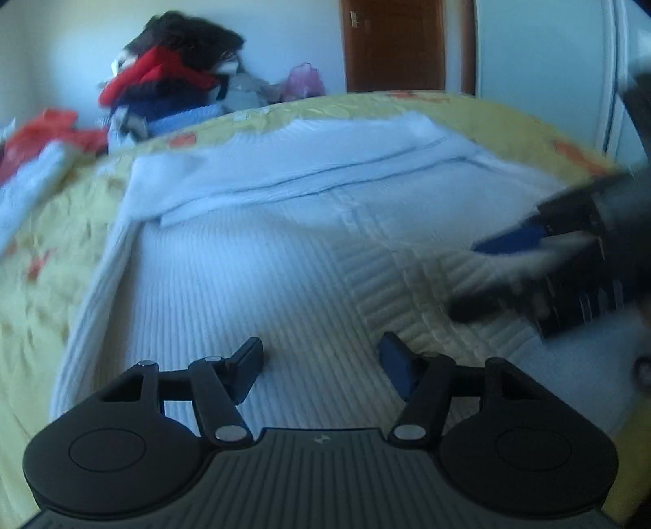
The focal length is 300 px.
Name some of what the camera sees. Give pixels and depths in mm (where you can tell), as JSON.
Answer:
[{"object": "brown door", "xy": [393, 45], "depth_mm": 1839}, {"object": "smooth folded band", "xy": [285, 171]}, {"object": "white ribbed garment", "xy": [252, 261], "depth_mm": 187}]

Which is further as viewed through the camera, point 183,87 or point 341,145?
point 183,87

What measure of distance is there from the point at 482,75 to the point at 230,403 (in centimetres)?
160.6

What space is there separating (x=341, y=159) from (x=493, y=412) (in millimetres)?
290

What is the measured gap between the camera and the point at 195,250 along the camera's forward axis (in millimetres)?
203

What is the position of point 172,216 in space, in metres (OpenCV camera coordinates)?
(-0.134, -0.051, 0.248)

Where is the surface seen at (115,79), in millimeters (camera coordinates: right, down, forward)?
(-1149, -1078, 1157)

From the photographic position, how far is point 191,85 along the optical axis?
4.317ft

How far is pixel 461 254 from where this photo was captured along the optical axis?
17.3 centimetres

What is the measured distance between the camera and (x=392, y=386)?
0.413ft

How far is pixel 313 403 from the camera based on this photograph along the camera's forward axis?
0.123 meters

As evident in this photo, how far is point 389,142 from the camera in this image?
332mm

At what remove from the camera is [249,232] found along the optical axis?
0.212 metres

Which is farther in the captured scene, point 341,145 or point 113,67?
point 113,67

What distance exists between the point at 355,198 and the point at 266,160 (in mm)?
146

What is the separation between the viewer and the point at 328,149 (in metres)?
0.338

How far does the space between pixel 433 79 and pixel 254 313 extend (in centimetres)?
267.9
